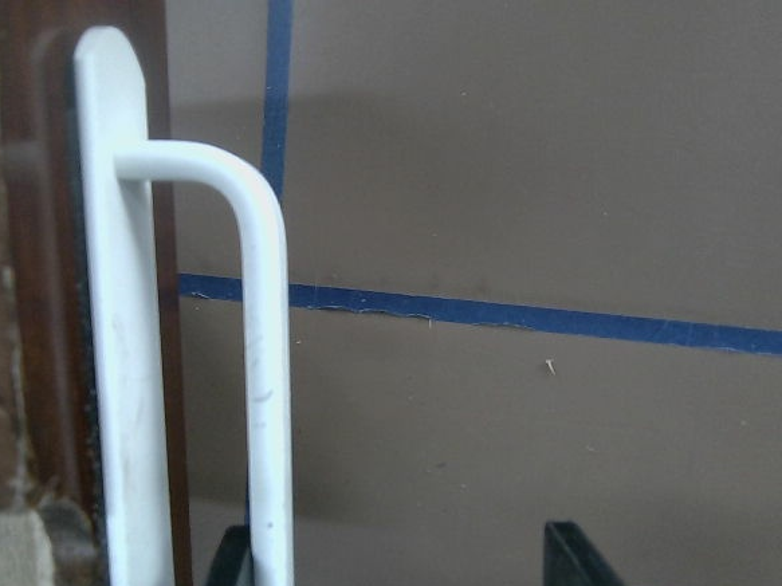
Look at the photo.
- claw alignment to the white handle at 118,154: left: 5 centimeters, up: 9 centimeters
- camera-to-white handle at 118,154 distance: 11 centimeters
